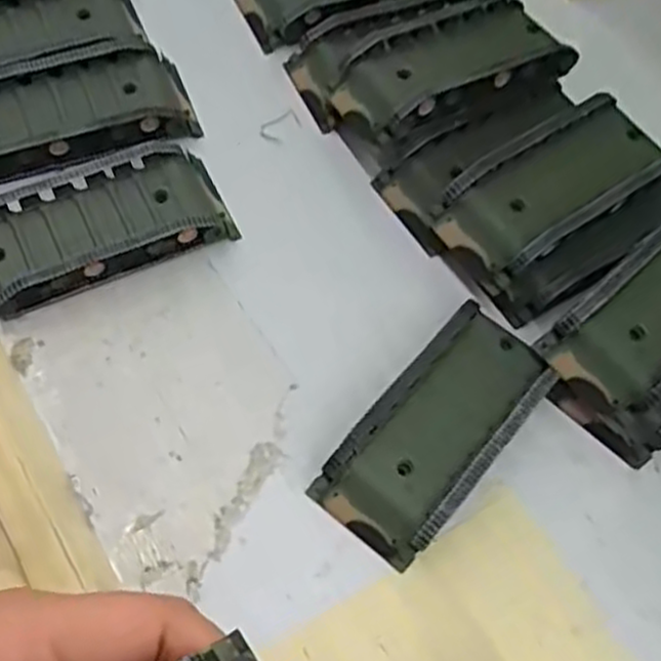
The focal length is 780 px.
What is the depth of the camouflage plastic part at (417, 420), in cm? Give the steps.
Opposite edges: (513, 333), (351, 533)
Physical size ~ 9.1 cm
Apparent size = sqrt((513 - 351)**2 + (533 - 333)**2) = 257 px
Distance = focal length * physical size / apparent size = 780 * 9.1 / 257 = 27.6 cm
